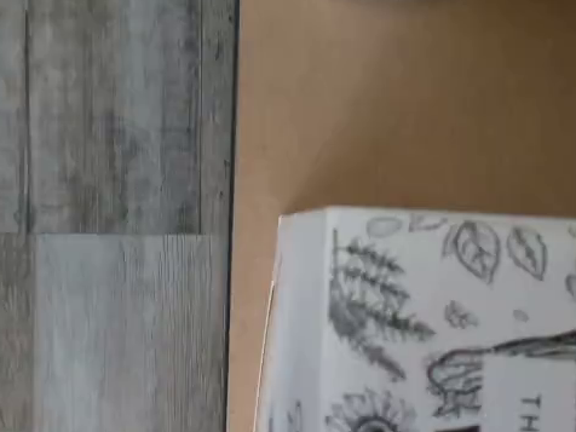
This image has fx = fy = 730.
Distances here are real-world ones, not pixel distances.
How distant is point <125, 194> from point <125, 373>?
Answer:
Approx. 8.9cm
How distant is point <278, 127> from point <409, 416>?
Answer:
Approx. 19.7cm
How distant is point <466, 75> from point <569, 70>?
Answer:
Approx. 4.2cm
How far is point <278, 127> beyond point <409, 416> as seen from the camera?
Answer:
Approx. 18.4cm
Report the depth value at point <330, 44>.
Answer:
Approx. 29.8cm
Depth-wise, how much farther is point <125, 373> than point <466, 75>?
Answer:
Approx. 6.2cm
Depth of point <125, 194> from the viewer?
Answer:
Approx. 36.5cm
